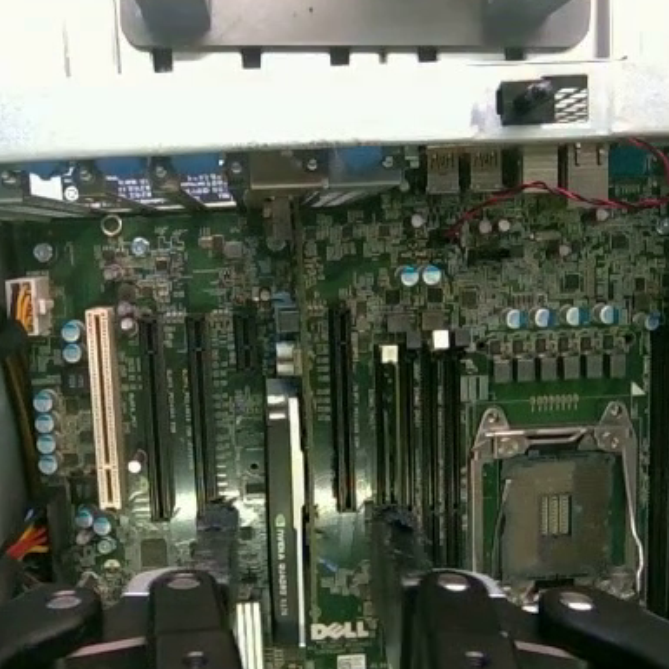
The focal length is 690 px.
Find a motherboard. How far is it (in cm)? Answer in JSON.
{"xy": [183, 369], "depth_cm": 30.0}
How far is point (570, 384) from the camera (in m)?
0.304
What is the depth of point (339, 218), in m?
0.295
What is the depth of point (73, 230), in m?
0.293
